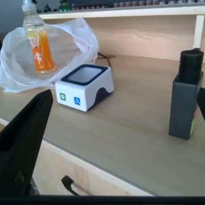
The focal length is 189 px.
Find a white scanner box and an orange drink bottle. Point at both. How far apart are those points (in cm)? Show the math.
White scanner box: at (84, 87), depth: about 39.5 cm
Orange drink bottle: at (37, 42), depth: about 61.2 cm
Gap across the image: about 24.8 cm
Depth gap = 61.2 - 39.5 = 21.7 cm
Straight-line distance = sqrt(gap across the image^2 + depth gap^2) = sqrt(24.8^2 + 21.7^2) = 33.0 cm
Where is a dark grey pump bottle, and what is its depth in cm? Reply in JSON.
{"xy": [186, 94], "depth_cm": 26.9}
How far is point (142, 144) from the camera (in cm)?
32.4
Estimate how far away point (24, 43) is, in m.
0.672
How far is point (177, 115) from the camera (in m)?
0.294
